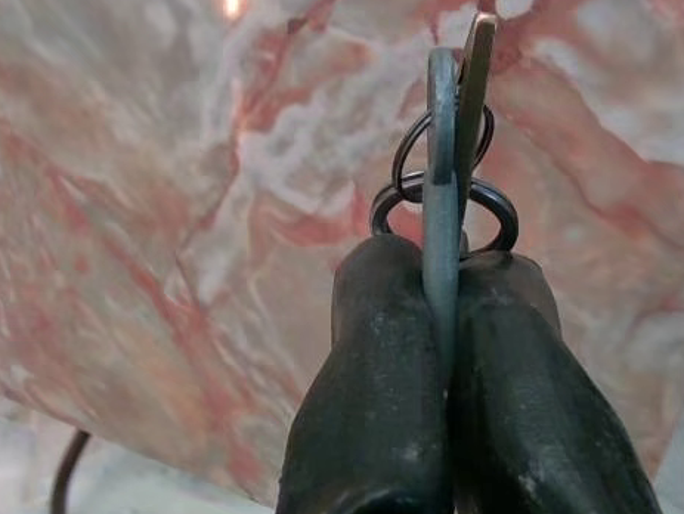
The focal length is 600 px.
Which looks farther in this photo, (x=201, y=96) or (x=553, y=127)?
(x=201, y=96)

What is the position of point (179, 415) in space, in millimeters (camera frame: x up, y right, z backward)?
(-164, -167, -634)

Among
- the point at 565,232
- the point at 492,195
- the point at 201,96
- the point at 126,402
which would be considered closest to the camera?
the point at 492,195

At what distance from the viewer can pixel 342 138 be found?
368 millimetres

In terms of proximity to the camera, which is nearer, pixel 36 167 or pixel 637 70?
pixel 637 70

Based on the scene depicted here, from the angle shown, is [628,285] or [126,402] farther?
[126,402]

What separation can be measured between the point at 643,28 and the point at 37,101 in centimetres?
43.1

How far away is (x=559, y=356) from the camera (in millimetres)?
65

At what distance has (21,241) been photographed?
1.941 feet

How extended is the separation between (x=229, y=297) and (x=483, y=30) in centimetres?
43.3

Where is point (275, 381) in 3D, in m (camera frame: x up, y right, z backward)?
(-0.109, -0.058, -0.529)

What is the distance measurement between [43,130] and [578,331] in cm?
43.1

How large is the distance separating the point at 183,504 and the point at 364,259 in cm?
95.3

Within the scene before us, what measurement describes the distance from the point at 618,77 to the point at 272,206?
238mm

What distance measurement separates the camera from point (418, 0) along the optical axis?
303mm

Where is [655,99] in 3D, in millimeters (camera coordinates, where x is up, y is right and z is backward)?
(77, 152, -276)

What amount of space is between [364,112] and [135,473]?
2.718ft

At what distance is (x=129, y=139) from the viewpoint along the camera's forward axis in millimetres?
453

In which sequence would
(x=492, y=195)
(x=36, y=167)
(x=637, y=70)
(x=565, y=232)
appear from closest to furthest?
(x=492, y=195), (x=637, y=70), (x=565, y=232), (x=36, y=167)

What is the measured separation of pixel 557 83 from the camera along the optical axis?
0.961 ft

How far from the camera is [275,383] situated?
0.53m

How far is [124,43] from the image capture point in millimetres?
409

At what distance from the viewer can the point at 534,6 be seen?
0.916 ft
